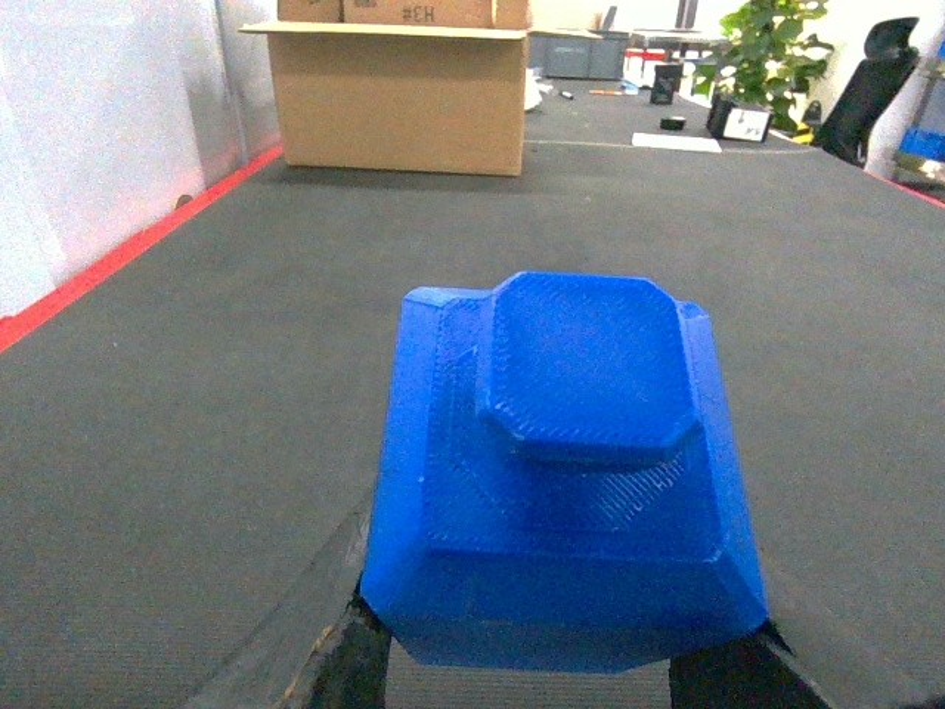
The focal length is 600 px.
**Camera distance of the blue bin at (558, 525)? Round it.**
6 cm.

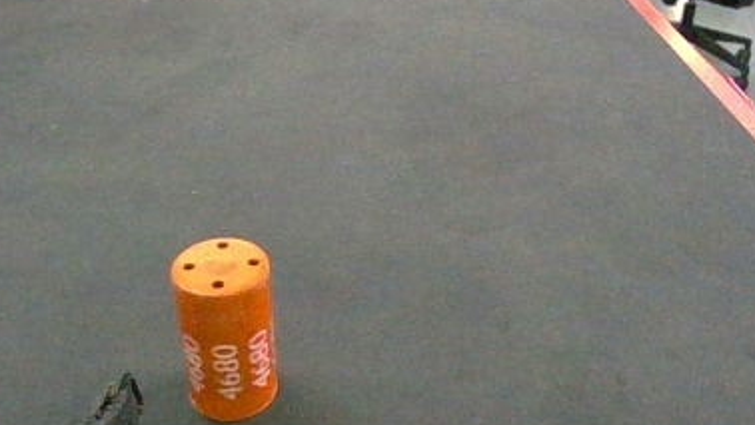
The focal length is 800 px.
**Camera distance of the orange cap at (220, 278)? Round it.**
36 cm.

